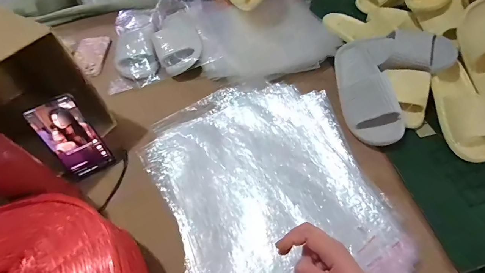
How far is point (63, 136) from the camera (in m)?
0.51
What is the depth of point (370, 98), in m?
0.59
